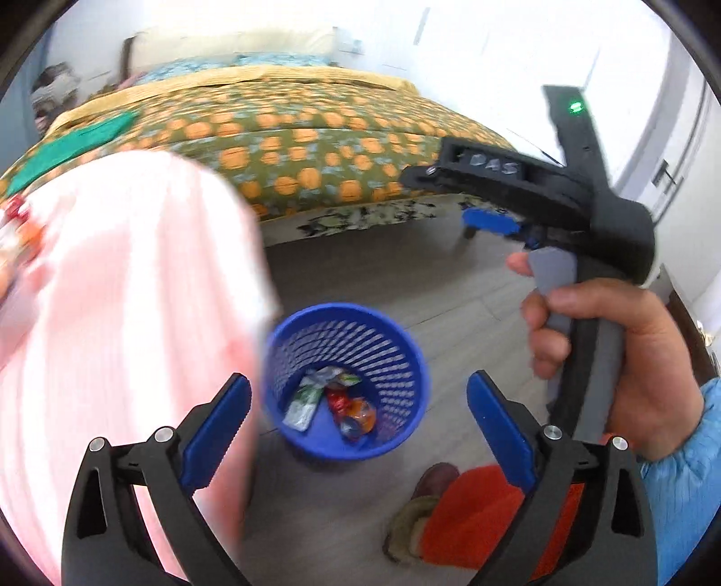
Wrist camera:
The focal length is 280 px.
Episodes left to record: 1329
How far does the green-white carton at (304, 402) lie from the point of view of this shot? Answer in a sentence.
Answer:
From where the picture was taken, the green-white carton at (304, 402) is about 54.9 cm away.
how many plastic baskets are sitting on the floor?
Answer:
Just one
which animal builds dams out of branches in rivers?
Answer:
The beaver
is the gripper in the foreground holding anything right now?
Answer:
No, nothing
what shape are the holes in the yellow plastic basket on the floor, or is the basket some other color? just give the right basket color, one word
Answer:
Blue
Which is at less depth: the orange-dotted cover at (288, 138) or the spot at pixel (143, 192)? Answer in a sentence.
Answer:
Between the orange-dotted cover at (288, 138) and the spot at pixel (143, 192), the one more in the foreground is the spot at pixel (143, 192).
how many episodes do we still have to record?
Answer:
1329 episodes
